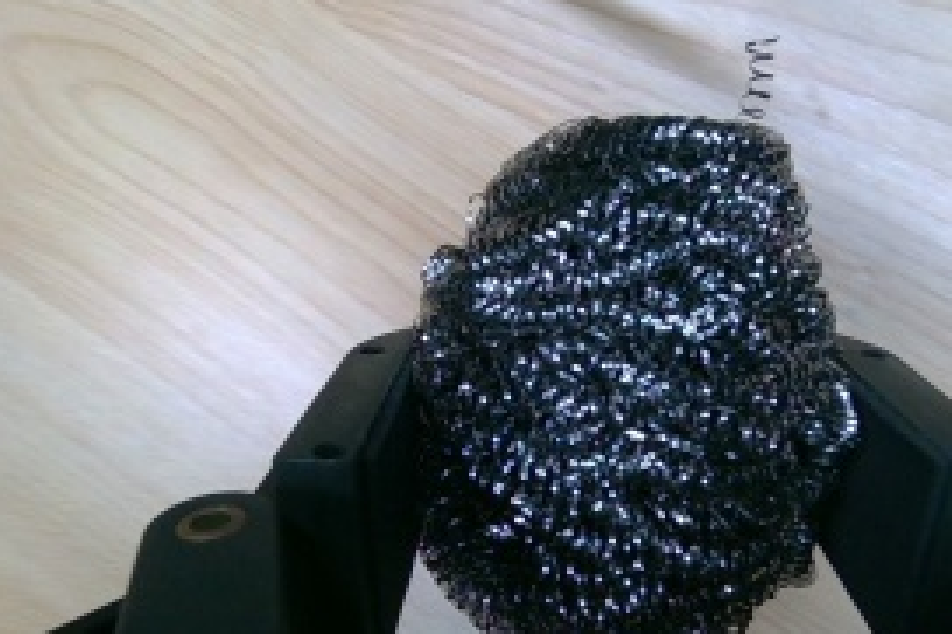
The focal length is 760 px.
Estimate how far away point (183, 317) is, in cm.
17.4
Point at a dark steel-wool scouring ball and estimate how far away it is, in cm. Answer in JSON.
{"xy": [631, 380], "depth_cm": 6.9}
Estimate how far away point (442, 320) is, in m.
0.075
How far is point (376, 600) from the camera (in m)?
0.075
